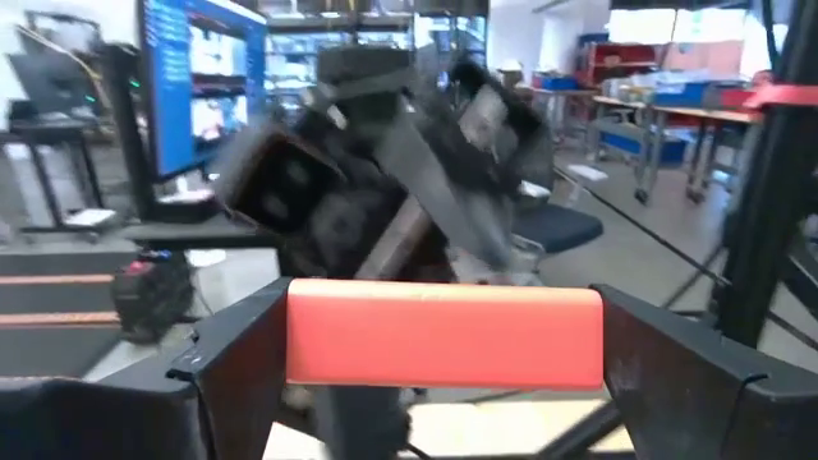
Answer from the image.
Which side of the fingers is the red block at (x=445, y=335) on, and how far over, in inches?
0.1 inches to the left.
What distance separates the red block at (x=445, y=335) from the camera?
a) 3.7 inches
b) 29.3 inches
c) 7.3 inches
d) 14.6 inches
a
